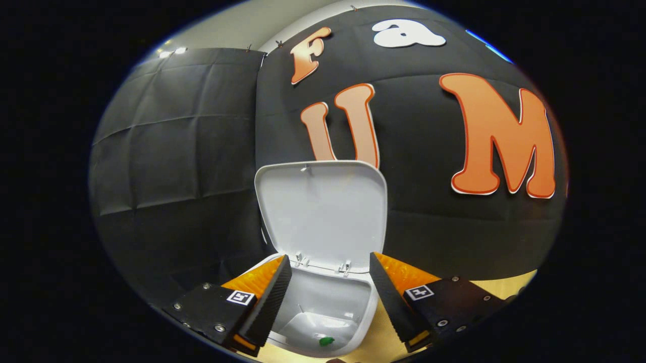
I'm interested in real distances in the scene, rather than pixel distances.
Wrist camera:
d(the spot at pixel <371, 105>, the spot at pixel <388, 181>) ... 236 mm
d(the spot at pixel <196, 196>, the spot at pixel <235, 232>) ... 307 mm
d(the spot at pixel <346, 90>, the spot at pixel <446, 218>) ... 463 mm
